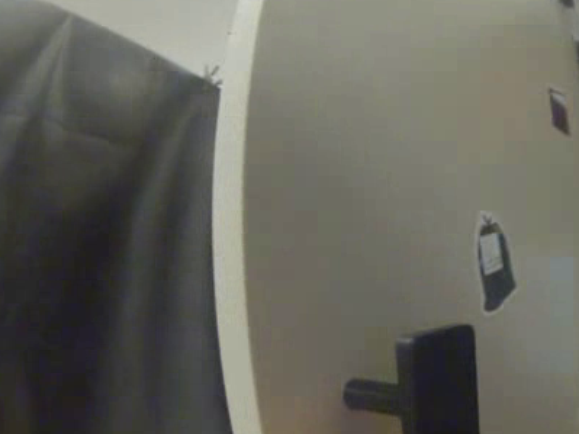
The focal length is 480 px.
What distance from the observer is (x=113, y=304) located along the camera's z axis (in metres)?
1.008

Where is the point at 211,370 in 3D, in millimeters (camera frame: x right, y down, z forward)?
(-206, 398, 1080)

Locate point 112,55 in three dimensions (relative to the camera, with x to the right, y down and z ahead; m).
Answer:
(-0.495, -0.482, 1.105)

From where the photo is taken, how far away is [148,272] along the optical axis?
1087mm

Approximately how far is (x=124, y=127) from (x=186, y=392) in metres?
0.730

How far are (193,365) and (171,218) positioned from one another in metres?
0.400

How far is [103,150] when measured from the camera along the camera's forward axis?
1073mm

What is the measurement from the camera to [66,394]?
0.873m

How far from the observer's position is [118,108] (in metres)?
1.112

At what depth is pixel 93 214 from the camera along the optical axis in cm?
102.9

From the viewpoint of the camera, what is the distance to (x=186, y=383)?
1.052 metres

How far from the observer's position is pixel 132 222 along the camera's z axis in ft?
3.590

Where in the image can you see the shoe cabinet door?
(385, 203)
